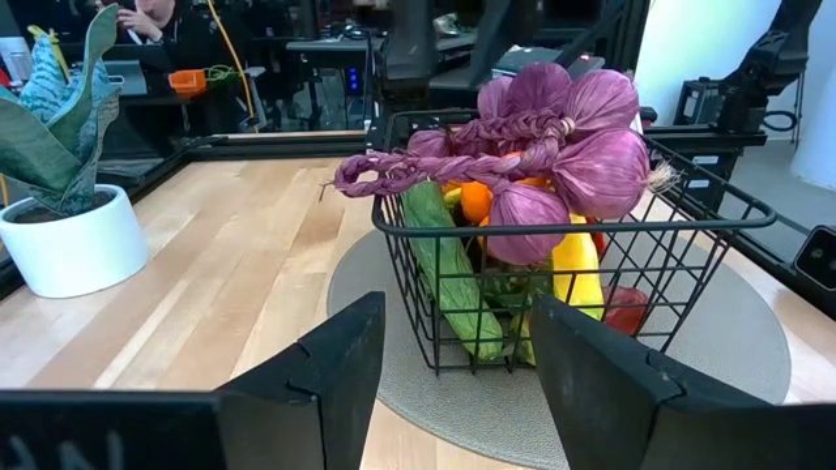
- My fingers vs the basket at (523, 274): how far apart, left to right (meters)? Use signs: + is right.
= +0.05
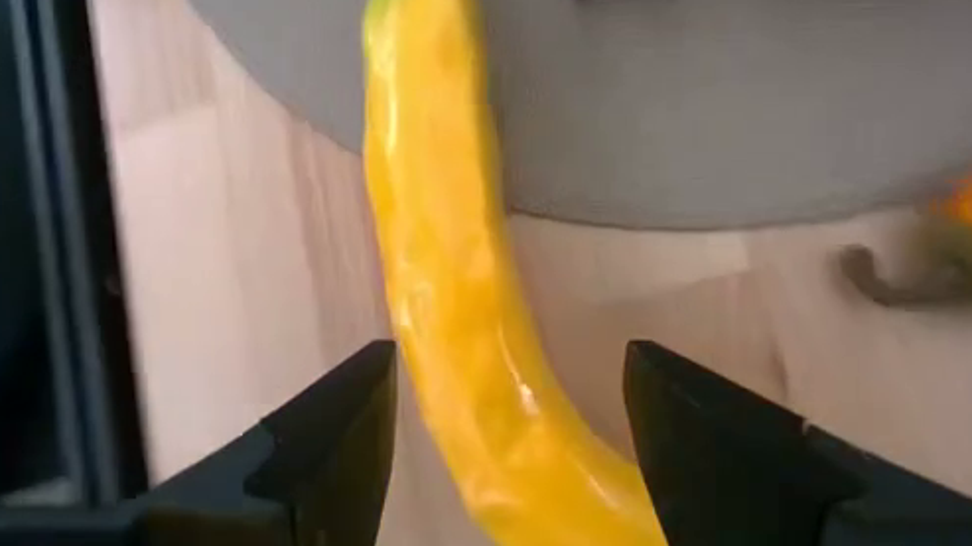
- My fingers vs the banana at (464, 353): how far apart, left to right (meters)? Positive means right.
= -0.01
